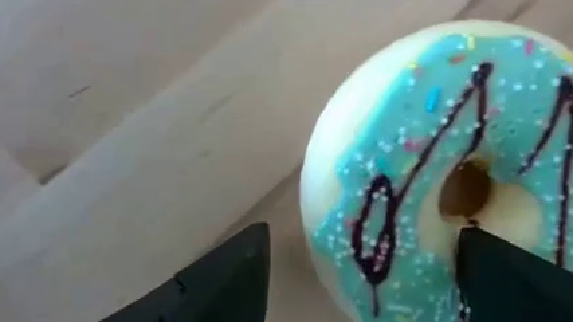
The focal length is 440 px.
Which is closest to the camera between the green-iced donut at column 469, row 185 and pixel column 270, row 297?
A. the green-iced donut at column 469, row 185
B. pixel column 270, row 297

A. the green-iced donut at column 469, row 185

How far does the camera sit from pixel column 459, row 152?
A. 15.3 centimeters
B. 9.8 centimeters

B. 9.8 centimeters

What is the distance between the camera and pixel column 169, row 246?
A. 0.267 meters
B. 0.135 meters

B. 0.135 meters

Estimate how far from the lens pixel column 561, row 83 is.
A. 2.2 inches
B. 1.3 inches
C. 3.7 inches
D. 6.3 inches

C. 3.7 inches

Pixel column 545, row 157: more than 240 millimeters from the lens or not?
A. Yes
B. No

B. No

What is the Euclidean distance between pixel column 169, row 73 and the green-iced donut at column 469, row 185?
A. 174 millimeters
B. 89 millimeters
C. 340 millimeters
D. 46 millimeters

B. 89 millimeters

